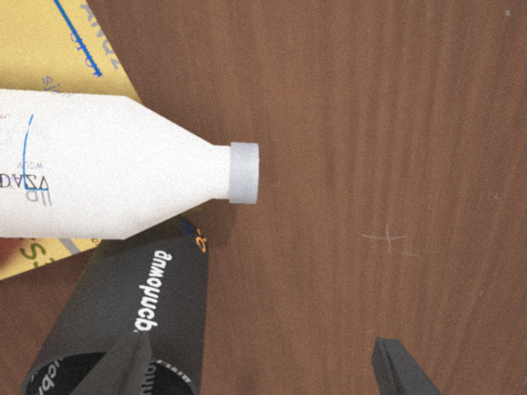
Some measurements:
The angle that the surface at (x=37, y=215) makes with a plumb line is 80°.
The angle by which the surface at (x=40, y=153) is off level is 37°.
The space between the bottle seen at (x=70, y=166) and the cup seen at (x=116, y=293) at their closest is 0.4 in.
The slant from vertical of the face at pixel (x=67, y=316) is 1°.
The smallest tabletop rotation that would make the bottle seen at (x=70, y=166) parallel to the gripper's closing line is 3°.
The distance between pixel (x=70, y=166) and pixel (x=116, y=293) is 2.4 in.
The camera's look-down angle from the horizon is 59°.
